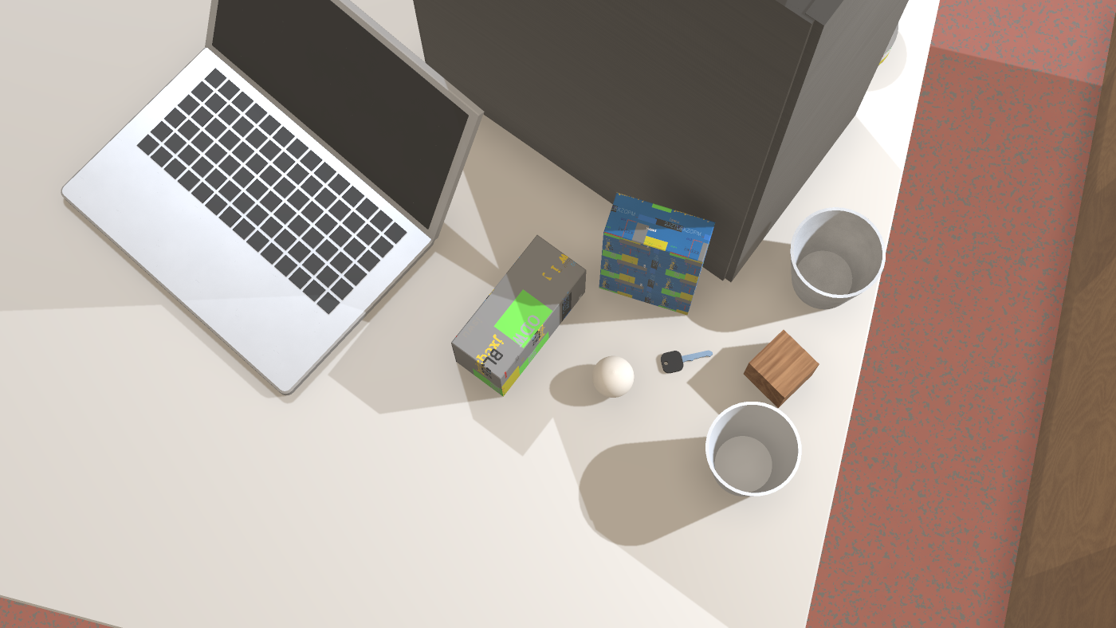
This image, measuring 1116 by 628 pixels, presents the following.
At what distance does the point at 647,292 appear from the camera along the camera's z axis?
1510 mm

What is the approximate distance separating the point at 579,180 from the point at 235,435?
417 millimetres

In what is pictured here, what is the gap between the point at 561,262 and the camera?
147.5 cm

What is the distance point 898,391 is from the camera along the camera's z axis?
2150 mm

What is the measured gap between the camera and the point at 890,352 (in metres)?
2.165

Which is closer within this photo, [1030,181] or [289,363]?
[289,363]

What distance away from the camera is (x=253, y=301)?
5.026 feet

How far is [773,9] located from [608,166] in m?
0.477

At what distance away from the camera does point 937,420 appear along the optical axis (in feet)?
7.019

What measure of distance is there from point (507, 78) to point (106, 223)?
0.427m

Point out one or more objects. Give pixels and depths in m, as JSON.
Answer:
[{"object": "cube", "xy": [780, 368], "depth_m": 1.478}]

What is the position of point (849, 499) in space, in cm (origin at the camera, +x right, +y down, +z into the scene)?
(38.8, 24.7, 211.1)

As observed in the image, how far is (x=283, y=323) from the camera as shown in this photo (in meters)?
1.526

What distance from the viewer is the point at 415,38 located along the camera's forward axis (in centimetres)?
161.8

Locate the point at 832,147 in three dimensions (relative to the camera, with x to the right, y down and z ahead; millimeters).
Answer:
(275, -166, 1585)

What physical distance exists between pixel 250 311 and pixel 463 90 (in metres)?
0.301

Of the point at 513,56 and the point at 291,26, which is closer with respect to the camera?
the point at 513,56

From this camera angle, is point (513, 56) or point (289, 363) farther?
point (289, 363)
